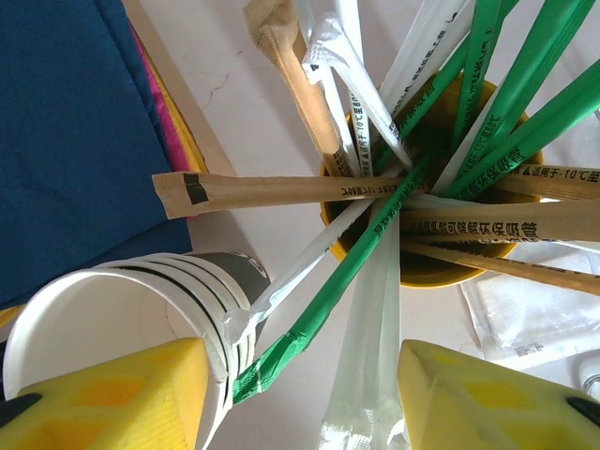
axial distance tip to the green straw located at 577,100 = 2.3 inches
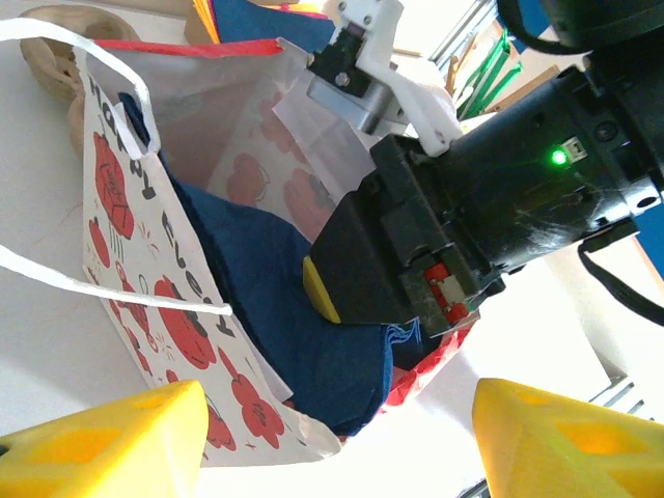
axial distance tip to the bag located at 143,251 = 5.1 inches
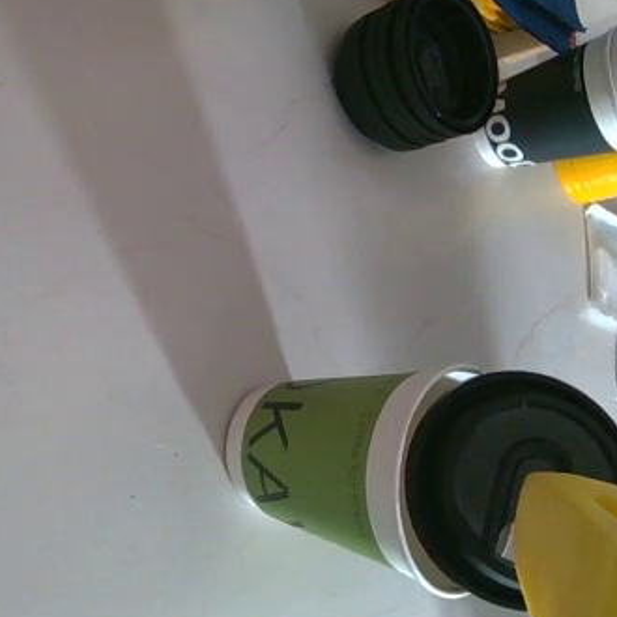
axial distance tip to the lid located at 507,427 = 5.9 inches
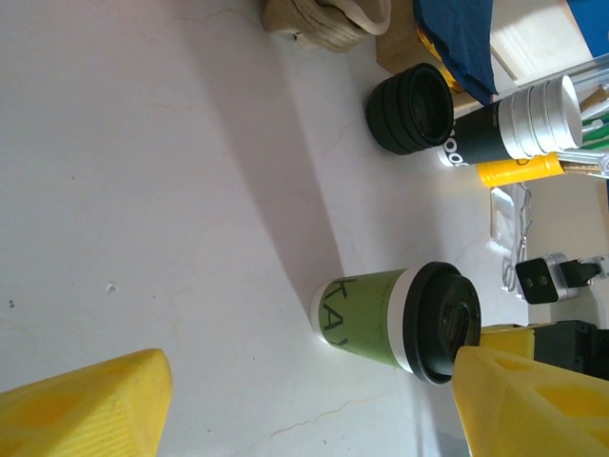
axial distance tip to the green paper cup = 5.2 inches
